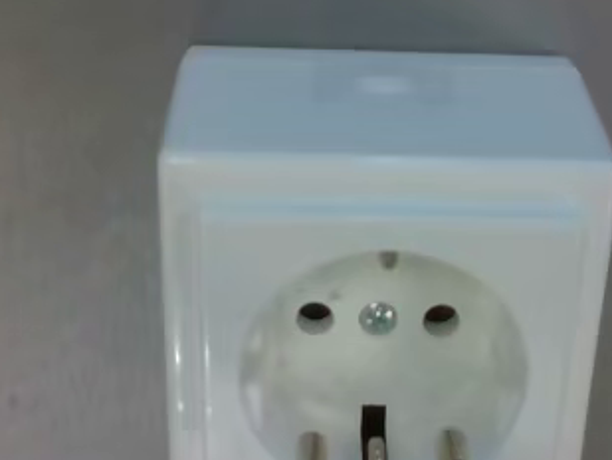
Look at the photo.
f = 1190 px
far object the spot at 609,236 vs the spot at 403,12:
the spot at 403,12
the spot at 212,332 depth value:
159 mm
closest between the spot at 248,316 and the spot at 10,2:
the spot at 248,316
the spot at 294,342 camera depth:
178 mm
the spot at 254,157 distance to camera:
155 mm
